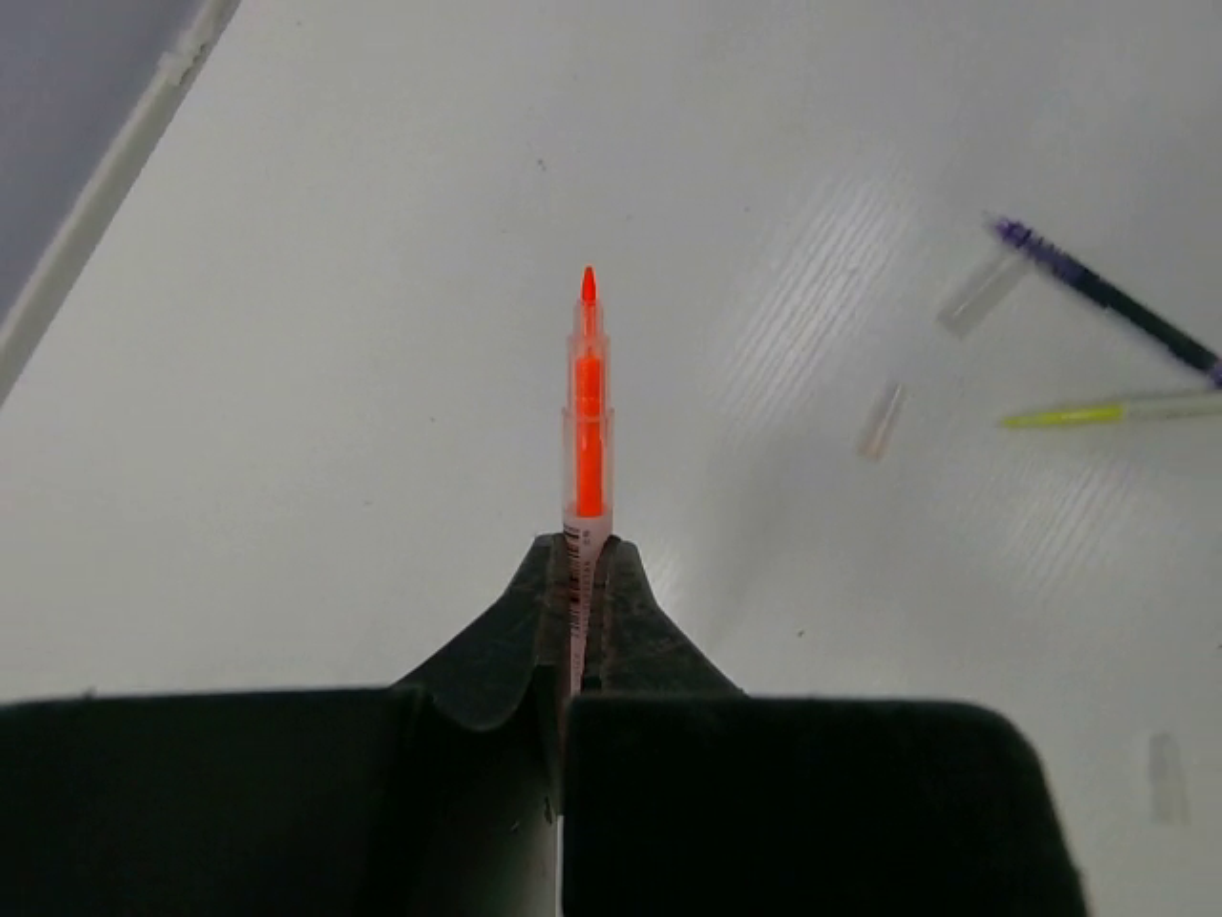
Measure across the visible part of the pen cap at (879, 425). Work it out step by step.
Real span ≈ 3.5 cm
Edges: (867, 457), (897, 382)
Span in pixels = √((897 − 867)² + (457 − 382)²) = 81 px
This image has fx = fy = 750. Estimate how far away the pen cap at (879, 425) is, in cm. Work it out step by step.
Depth = focal length × real span / span in pixels = 750 × 3.5 / 81 = 32.4 cm
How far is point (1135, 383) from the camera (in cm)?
31.3
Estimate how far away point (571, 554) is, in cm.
13.0
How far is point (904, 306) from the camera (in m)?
0.329
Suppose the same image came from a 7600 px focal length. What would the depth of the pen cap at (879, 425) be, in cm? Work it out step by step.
Depth = focal length × real span / span in pixels = 7600 × 3.5 / 81 = 328.4 cm
